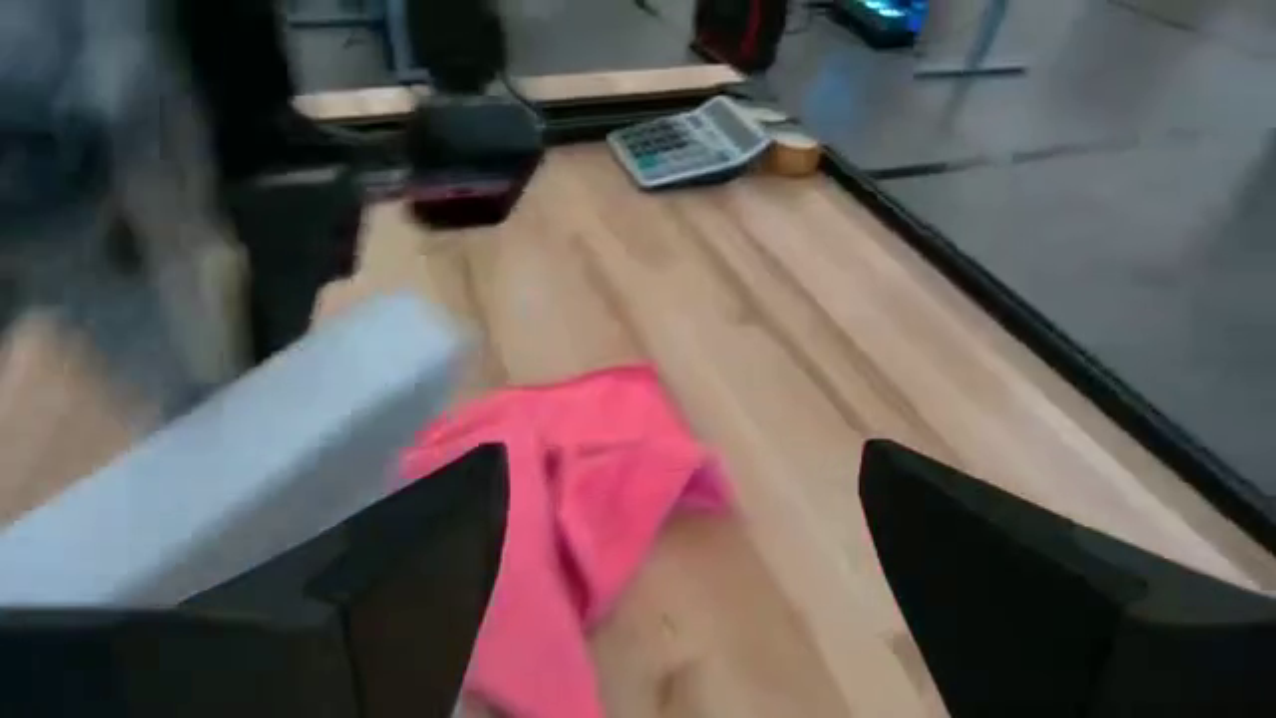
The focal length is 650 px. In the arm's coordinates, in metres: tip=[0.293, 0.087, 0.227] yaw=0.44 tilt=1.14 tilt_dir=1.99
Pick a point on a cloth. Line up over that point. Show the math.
Cloth: at (609, 461)
Going straight down, the gripper lands: below the image
Error right in the image ≈ -0.019 m
Error up in the image ≈ 0.161 m
Image right, in the arm's axes = (cos(yaw), sin(yaw)) = (cos(0.44), sin(0.44)) = (0.905, 0.426)
Image up, in the arm's axes = (-sin(yaw), cos(yaw)) = (-0.426, 0.905)
Move = error right * image right + error up * image up = -0.019 * (0.905, 0.426) + 0.161 * (-0.426, 0.905) = (-0.086, 0.138) m
Target = tip + move = (0.293, 0.087) + (-0.086, 0.138) = (0.207, 0.225) m
Distance to move = sqrt((-0.086)^2 + 0.138^2) = 0.163 m
Lined up to begin with (within 0.02 m)? 0.163 >= 0.02, so no
